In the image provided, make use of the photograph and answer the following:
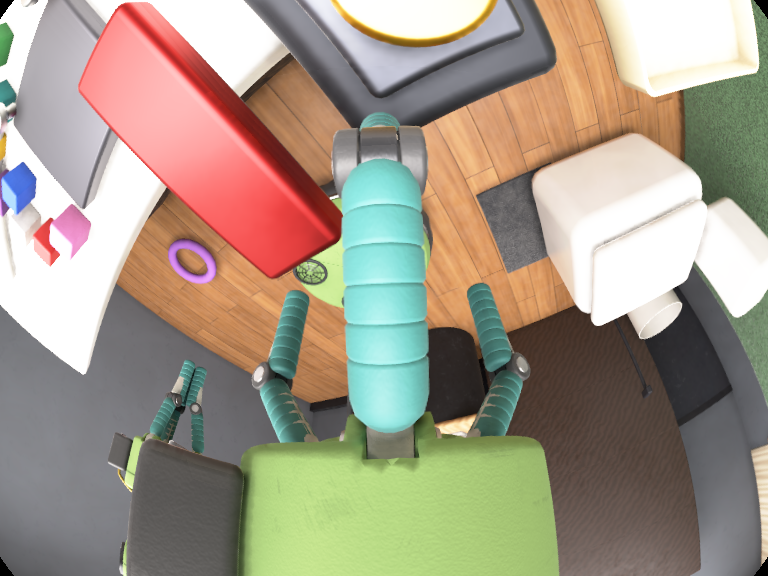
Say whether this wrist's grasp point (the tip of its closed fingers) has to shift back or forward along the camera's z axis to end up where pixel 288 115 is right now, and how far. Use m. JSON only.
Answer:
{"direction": "forward", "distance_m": 0.688}

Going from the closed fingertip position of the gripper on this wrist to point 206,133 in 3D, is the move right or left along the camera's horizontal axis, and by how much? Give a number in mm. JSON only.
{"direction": "left", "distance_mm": 48}

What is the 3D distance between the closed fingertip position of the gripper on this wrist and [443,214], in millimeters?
1081

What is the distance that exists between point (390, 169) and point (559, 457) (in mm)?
1736

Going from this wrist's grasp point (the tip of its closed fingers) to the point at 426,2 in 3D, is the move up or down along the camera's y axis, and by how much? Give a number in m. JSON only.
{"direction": "up", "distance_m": 0.062}

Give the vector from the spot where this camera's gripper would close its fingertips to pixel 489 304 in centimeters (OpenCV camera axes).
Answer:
(5.2, 2.5, 0.4)

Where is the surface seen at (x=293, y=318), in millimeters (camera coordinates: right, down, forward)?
(-45, 15, 136)

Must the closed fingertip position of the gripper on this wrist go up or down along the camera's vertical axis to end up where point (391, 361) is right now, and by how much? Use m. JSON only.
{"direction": "down", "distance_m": 0.028}

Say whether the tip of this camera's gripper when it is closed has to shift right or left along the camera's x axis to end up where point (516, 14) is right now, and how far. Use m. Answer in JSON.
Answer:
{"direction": "right", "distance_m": 0.049}

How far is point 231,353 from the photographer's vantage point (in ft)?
6.618

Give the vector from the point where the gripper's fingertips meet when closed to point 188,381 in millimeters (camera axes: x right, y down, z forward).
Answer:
(-212, 118, 111)

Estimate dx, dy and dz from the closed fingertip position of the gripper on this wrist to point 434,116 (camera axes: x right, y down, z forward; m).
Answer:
(0.022, -0.060, -0.022)

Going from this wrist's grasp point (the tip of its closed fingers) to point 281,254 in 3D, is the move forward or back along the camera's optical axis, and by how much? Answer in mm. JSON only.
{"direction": "back", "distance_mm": 42}

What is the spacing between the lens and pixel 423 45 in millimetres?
61

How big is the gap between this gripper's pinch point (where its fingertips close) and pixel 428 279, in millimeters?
1314

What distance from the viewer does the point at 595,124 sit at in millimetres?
777

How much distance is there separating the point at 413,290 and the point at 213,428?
94.30 inches

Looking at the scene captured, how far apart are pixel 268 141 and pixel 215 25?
0.117 metres

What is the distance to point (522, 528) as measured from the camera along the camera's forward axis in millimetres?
31

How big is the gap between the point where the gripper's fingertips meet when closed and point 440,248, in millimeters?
1187
